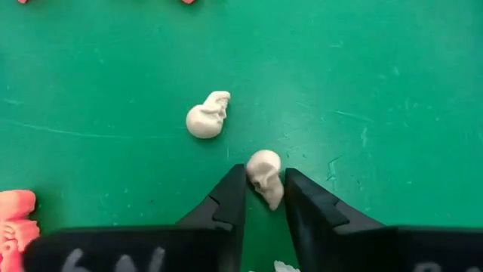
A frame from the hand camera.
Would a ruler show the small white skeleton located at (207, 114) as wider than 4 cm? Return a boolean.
False
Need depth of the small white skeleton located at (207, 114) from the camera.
10.9 cm.
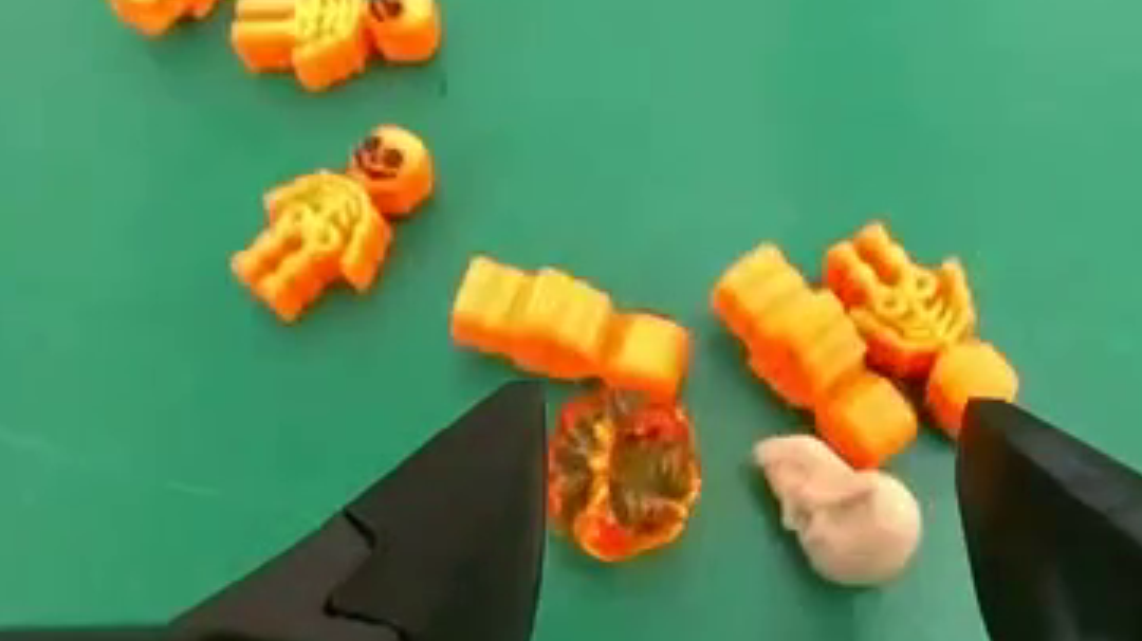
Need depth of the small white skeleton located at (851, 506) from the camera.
14.0 cm.
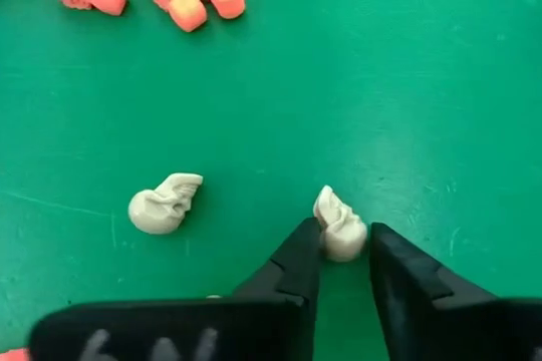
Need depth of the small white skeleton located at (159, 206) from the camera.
10.6 cm.
